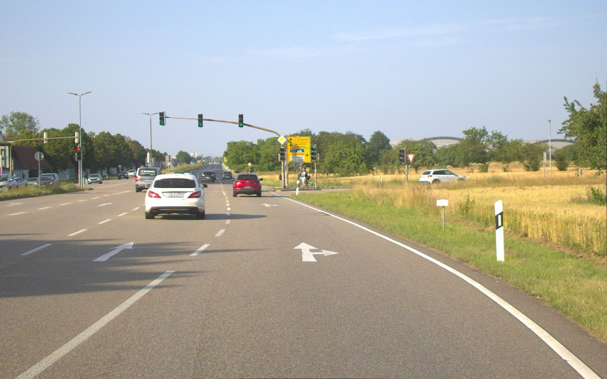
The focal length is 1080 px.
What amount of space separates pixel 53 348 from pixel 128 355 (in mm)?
715

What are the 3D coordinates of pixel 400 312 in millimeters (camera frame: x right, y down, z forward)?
(1075, 1367, 11739)

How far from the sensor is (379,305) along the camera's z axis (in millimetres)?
12439

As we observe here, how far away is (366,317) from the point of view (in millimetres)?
11396

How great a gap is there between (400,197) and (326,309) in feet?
107

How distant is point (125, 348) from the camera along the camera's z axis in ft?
30.3

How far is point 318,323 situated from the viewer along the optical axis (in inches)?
430

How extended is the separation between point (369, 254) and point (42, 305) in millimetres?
8751

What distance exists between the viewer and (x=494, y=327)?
426 inches

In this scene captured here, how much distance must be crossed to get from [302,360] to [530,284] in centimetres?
644

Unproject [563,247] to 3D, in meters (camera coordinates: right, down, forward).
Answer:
(5.40, 1.26, 22.33)

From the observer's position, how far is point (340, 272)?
53.8 feet

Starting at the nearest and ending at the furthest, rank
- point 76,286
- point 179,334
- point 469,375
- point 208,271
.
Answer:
point 469,375
point 179,334
point 76,286
point 208,271

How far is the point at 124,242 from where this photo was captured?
74.9 ft

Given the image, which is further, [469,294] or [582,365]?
[469,294]

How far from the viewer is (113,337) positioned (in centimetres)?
988

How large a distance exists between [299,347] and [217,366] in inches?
44.8

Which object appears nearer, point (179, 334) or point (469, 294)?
point (179, 334)

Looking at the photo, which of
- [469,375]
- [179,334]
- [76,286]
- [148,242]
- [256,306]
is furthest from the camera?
[148,242]

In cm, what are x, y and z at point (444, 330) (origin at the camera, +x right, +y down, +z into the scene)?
(138, 139, 1043)

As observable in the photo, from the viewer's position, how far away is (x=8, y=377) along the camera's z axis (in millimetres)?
7937

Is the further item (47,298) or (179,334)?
(47,298)

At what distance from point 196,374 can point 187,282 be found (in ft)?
21.3
